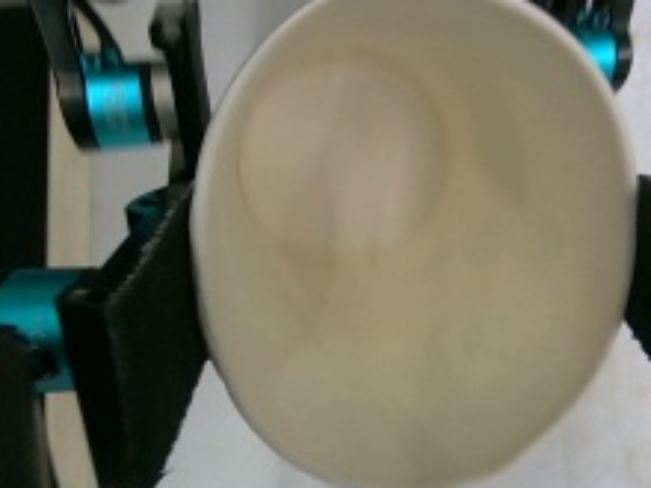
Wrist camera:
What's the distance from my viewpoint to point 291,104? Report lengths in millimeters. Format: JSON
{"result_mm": 123}

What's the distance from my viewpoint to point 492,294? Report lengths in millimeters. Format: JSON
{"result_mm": 108}

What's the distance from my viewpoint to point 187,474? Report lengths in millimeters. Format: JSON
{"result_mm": 187}

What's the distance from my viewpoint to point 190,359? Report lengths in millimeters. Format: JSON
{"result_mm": 87}

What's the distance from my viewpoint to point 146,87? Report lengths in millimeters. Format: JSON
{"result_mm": 109}

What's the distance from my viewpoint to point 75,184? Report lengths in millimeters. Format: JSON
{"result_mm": 207}

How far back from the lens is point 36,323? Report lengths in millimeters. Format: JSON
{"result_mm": 78}

